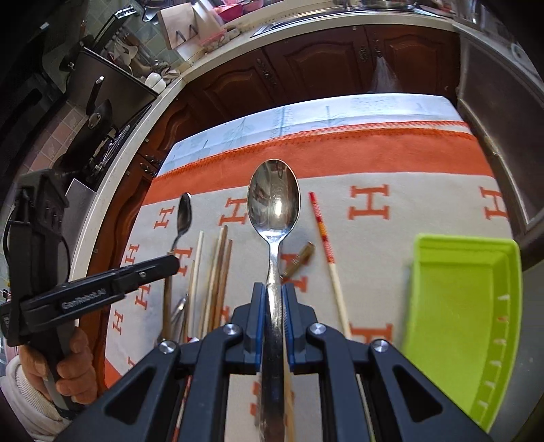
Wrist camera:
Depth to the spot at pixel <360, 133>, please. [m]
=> Approx. 0.252 m.
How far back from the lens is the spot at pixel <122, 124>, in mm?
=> Approx. 682 mm.
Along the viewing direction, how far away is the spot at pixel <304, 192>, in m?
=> Approx. 0.249 m.
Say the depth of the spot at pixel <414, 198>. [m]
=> Approx. 0.188 m.
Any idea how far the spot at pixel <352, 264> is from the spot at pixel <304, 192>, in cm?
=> Approx. 10.6 cm.
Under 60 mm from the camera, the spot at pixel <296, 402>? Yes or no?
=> No.
